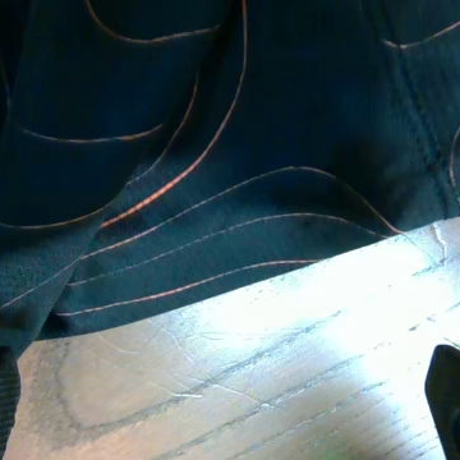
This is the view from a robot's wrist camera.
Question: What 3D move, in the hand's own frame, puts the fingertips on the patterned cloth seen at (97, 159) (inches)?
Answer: 0.9 inches to the left / 2.0 inches up / 0.2 inches forward.

